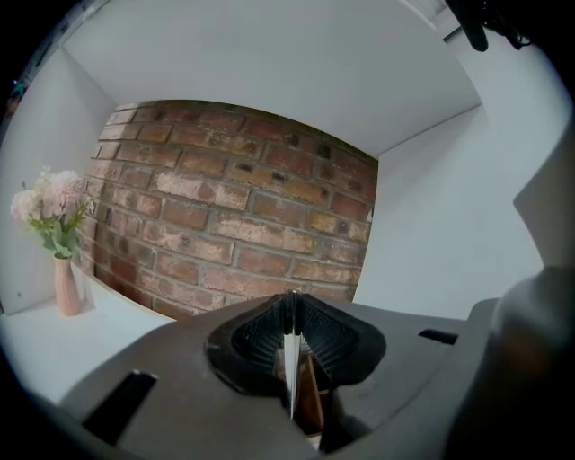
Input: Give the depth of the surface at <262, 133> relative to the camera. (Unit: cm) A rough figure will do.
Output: 28
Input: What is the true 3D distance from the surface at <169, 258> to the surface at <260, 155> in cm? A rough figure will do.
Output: 30
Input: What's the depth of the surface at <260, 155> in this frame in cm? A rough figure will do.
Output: 28
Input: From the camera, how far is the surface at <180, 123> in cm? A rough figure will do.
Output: 23
